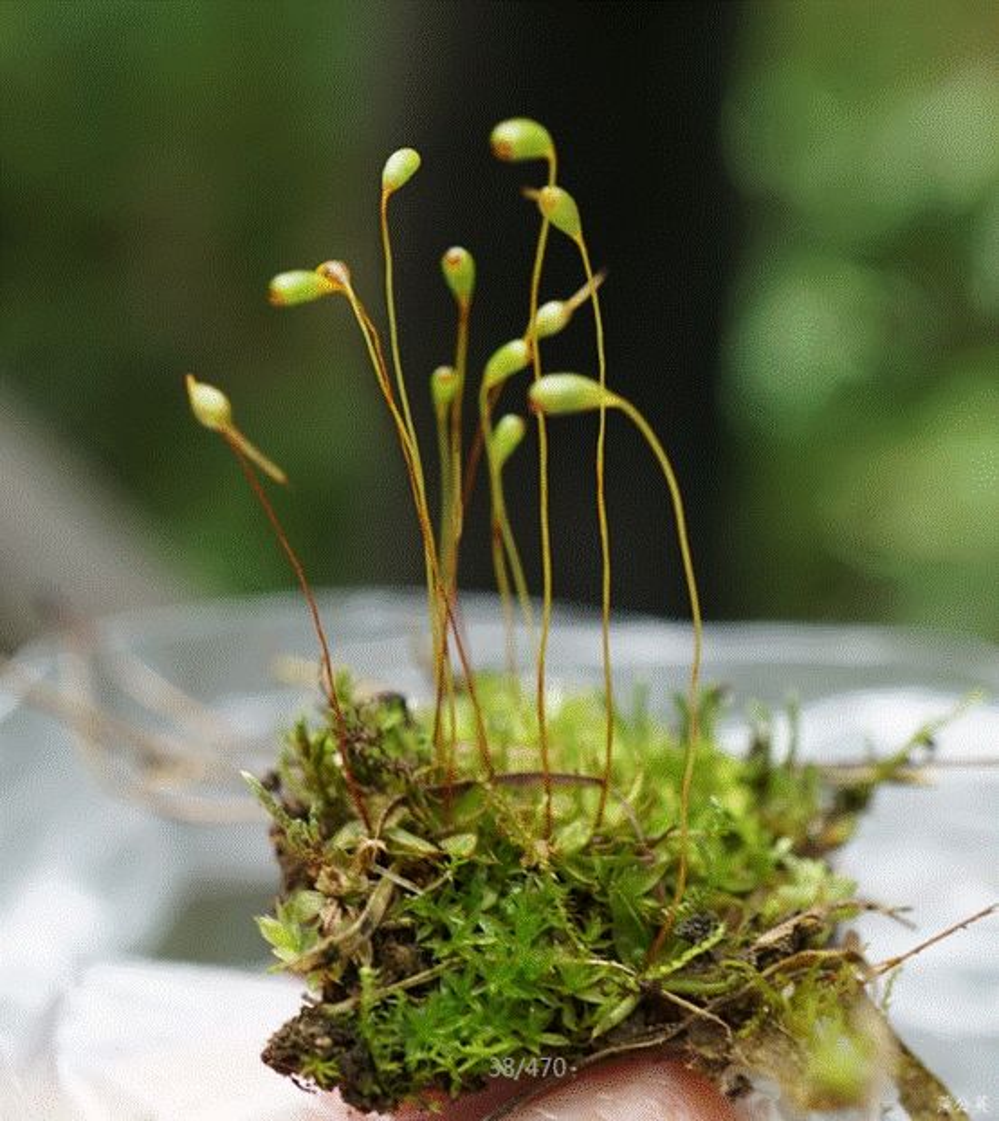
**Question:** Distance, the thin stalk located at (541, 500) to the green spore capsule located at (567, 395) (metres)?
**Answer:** 0.011 metres

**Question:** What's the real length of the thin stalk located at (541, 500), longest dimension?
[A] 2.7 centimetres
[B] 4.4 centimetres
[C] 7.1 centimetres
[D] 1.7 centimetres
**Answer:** A

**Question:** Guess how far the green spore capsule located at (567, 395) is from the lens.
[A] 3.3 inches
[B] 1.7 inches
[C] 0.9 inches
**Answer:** A

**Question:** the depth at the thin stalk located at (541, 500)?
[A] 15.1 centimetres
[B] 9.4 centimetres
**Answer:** B

